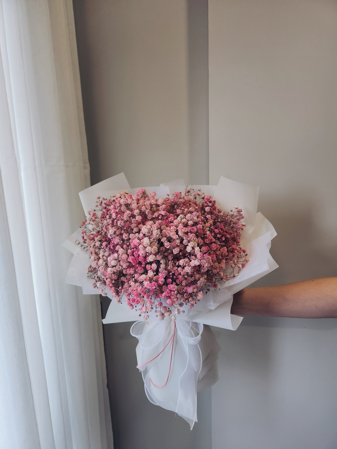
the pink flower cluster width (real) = 11.5 in
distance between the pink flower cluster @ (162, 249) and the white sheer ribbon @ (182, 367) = 12.7 in
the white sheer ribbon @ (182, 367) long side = 10.0 in
